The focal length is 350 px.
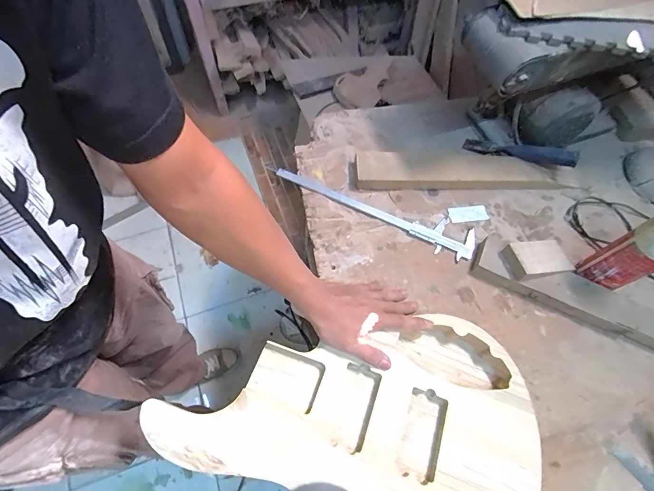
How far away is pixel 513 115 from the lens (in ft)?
2.244

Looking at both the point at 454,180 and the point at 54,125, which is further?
the point at 454,180

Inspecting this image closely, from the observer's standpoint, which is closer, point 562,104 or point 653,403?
point 653,403

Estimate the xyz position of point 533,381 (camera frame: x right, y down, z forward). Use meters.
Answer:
(0.313, 0.206, 0.531)

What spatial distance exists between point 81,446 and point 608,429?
29.32 inches

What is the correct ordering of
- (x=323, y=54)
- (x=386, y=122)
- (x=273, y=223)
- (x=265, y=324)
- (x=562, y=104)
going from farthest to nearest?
(x=323, y=54) → (x=265, y=324) → (x=386, y=122) → (x=562, y=104) → (x=273, y=223)

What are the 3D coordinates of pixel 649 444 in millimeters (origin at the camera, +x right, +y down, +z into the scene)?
(457, 282, 497)

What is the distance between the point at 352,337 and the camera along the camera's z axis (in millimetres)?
477

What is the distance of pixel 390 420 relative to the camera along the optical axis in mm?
466

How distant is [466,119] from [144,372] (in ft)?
3.098

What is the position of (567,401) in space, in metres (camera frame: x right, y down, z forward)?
(0.358, 0.232, 0.522)

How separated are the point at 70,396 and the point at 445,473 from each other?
1.538 feet

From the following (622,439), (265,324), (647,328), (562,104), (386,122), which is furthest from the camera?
(265,324)

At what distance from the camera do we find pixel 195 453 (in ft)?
1.416

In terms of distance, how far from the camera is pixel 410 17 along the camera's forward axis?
140.0 cm

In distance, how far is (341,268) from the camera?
600 mm

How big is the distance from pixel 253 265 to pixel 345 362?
0.206 meters

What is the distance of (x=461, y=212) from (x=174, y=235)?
108.2 cm

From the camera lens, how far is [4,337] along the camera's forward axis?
28.4 centimetres

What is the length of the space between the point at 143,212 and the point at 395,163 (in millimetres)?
1080

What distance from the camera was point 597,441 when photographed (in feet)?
1.627

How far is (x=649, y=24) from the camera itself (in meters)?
0.499

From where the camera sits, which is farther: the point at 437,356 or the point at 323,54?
the point at 323,54
